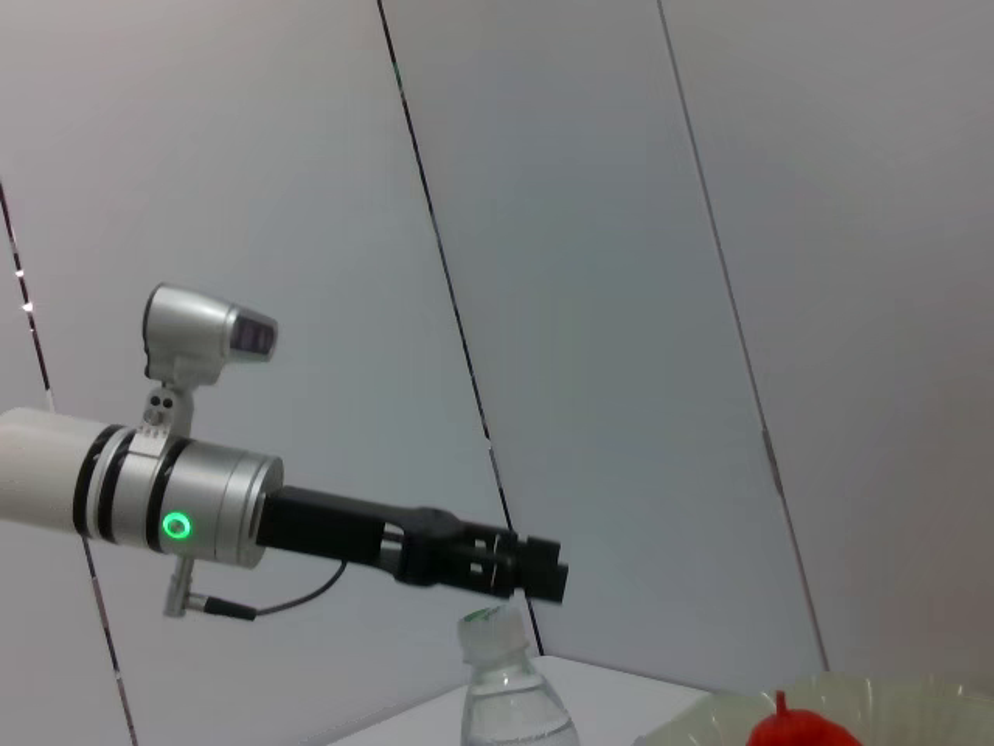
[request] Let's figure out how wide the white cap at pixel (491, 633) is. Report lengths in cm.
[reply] approx. 3.1 cm
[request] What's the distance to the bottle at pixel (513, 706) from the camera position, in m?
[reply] approx. 0.451 m
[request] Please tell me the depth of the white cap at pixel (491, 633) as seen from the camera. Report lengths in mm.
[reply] approx. 449 mm
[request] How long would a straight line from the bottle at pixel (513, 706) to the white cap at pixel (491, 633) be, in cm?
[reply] approx. 3.6 cm
